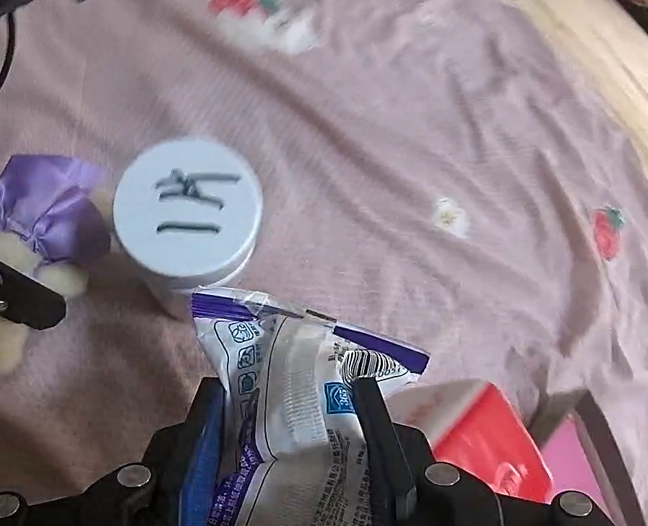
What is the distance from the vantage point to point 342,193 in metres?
0.274

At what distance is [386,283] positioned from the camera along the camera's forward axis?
263 millimetres

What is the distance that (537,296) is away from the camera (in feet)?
1.030

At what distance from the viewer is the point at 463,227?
0.308m

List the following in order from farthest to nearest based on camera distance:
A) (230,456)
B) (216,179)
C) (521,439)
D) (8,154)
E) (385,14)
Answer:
(385,14) > (8,154) > (521,439) > (216,179) > (230,456)

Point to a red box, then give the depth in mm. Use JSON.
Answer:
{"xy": [474, 431], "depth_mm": 148}

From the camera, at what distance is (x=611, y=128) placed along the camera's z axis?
47.5 cm

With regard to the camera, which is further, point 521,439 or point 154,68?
point 154,68

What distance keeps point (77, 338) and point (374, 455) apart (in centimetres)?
15.5

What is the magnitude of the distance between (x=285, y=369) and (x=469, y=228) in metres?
0.240

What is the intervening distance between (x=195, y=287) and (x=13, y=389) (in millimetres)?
111

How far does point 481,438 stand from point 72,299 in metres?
0.186

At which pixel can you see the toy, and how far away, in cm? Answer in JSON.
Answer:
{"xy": [1, 344], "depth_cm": 14.6}

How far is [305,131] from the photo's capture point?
0.277 metres

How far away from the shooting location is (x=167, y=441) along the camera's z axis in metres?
0.087

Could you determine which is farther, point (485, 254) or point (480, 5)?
point (480, 5)

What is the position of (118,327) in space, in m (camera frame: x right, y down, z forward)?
(-0.096, 0.030, 0.192)

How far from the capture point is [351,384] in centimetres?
10.6

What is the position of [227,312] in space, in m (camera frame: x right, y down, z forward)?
(-0.028, 0.015, 0.128)
